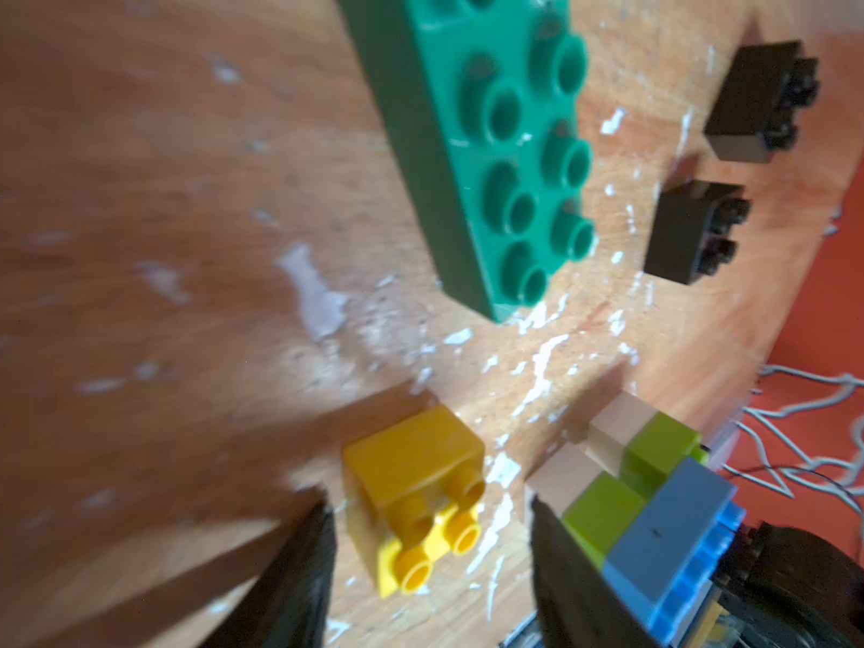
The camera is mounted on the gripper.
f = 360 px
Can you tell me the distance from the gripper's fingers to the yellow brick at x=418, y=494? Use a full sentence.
Distance from the claw tips to the yellow brick at x=418, y=494 is estimated at 1.8 centimetres.
